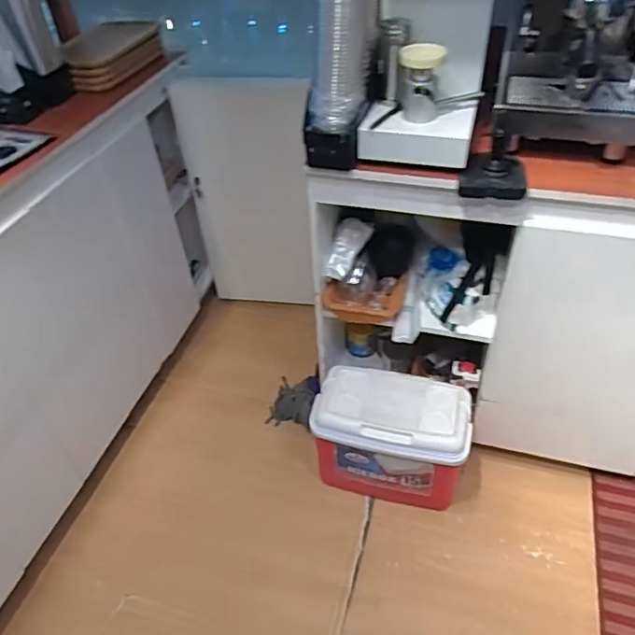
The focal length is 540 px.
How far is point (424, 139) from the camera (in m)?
1.062
